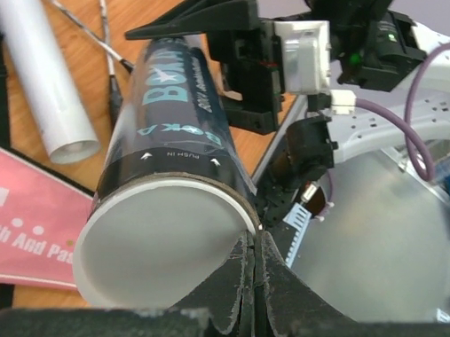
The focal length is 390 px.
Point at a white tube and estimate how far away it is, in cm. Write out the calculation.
Pixel: (68, 135)
Edges: (17, 73), (61, 55)
Size in pixels = sqrt((61 - 17)^2 + (73 - 55)^2) = 48 px
Actual size ≈ 6.0 cm
Distance = focal length * actual size / size in pixels = 390 * 6.0 / 48 = 48.8 cm
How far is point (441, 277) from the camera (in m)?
0.822
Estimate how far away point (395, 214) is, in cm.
82.9
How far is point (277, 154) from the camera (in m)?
0.725
